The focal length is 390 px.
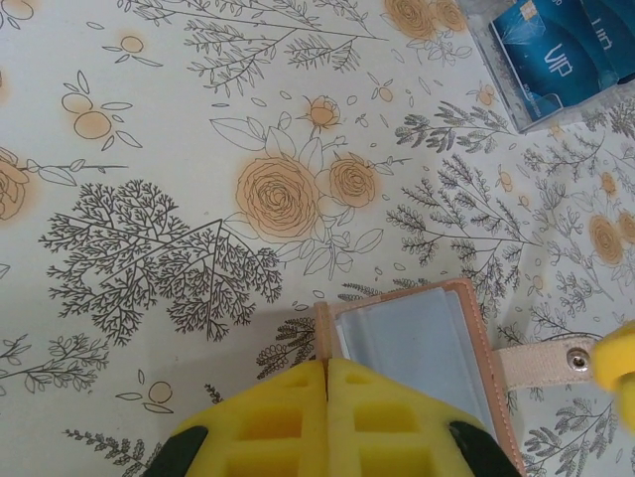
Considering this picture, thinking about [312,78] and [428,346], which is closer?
[428,346]

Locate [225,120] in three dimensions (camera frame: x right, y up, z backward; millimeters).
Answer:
(-43, 53, -173)

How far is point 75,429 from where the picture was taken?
0.394ft

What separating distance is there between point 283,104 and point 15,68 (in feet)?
0.346

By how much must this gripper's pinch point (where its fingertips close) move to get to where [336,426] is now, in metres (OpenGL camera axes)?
(0.001, 0.004, 0.031)

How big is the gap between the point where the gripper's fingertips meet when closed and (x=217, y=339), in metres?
0.067

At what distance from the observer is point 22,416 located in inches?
4.54

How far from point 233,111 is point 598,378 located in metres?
0.182

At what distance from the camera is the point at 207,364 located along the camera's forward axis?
0.142m

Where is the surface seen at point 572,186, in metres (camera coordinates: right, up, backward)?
(0.190, 0.040, -0.289)

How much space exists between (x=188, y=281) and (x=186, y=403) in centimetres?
4.4

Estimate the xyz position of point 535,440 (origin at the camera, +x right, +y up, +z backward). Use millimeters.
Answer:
(115, -107, -204)

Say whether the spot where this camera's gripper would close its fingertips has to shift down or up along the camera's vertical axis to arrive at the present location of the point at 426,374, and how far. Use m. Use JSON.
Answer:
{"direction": "down", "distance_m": 0.026}

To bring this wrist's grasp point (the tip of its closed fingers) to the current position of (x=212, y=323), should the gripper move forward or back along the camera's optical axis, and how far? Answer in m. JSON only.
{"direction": "forward", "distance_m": 0.053}

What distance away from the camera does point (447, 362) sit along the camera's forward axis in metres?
0.180

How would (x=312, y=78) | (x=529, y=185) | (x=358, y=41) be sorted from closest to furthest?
(x=312, y=78)
(x=358, y=41)
(x=529, y=185)

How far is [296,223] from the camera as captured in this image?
0.175 metres

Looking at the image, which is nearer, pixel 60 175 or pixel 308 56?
pixel 60 175

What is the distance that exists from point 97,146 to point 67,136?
1.0 centimetres

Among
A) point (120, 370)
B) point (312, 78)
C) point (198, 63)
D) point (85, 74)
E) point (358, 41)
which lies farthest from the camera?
point (358, 41)

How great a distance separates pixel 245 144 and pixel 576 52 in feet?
0.770

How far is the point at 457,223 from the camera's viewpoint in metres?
0.222

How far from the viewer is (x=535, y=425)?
0.207 m

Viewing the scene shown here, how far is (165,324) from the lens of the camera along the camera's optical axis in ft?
0.458

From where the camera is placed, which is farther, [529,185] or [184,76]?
[529,185]

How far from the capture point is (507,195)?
250mm

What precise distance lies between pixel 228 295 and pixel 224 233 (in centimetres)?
2.6
